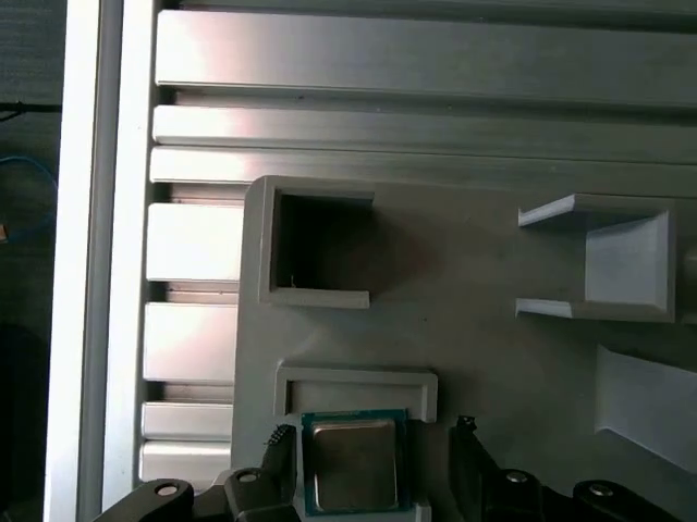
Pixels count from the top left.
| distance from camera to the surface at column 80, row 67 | 17.4 cm |
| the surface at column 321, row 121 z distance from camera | 17.7 cm |
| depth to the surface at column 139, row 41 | 17.5 cm |
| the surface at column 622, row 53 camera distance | 17.9 cm |
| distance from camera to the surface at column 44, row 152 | 103.4 cm |
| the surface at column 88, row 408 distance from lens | 17.2 cm |
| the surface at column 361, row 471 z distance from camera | 15.1 cm |
